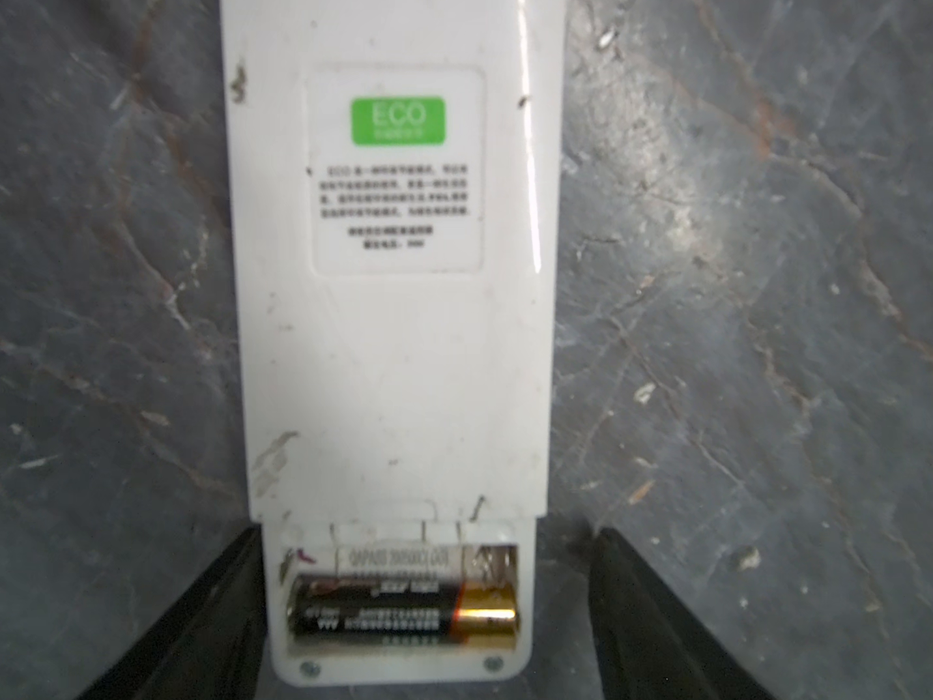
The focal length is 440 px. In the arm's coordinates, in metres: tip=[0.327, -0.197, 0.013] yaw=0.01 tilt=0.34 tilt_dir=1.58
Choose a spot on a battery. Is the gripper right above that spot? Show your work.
Battery: pixel (404, 615)
Going straight down, the gripper lands at: (427, 557)
Gap right in the image ≈ -0.005 m
Gap up in the image ≈ -0.005 m
Image right, in the arm's axes = (cos(yaw), sin(yaw)) = (cos(0.01), sin(0.01)) = (1.000, 0.010)
Image up, in the arm's axes = (-sin(yaw), cos(yaw)) = (-0.010, 1.000)
Move = gap right * image right + gap up * image up = -0.005 * (1.000, 0.010) + (-0.005) * (-0.010, 1.000) = (-0.005, -0.005) m
Target = tip + move = (0.327, -0.197) + (-0.005, -0.005) = (0.322, -0.202) m
Distance to move = sqrt((-0.005)^2 + (-0.005)^2) = 0.007 m
Lined up (within 0.02 m)? 0.007 < 0.02, so yes
